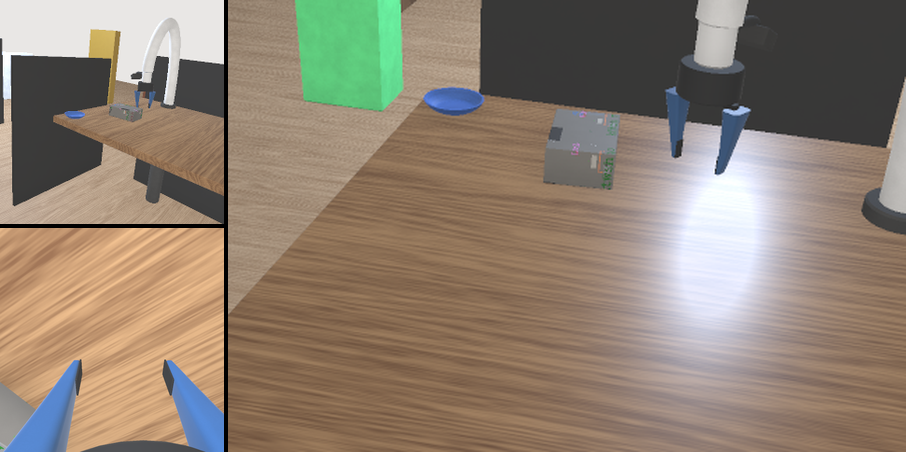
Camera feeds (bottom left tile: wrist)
Tell me the distance from the camera to the spot at (59, 296).
[1] 0.162 m
[2] 0.234 m
[1] 0.162 m
Compared to the spot at (22, 246), how much farther from the lens is the spot at (28, 381)?
[1] 0.111 m
[2] 0.053 m
[2] 0.053 m
Please estimate how far the spot at (28, 381) lies from the spot at (144, 423).
[1] 0.516 m
[2] 1.050 m
[3] 0.124 m
[4] 0.253 m
[3] 0.124 m
How far from the spot at (22, 246) is the spot at (141, 313)?
[1] 0.186 m
[2] 0.095 m
[2] 0.095 m
Could you check if the spot at (144, 423) is closer to the camera than 0.1 m?
[1] Yes
[2] No
[2] No
How far does the camera sit from the spot at (121, 433)?
[1] 0.234 m
[2] 0.468 m
[1] 0.234 m
How far is the spot at (141, 313) from me, looking through this camera?
[1] 0.321 m
[2] 0.170 m
[2] 0.170 m
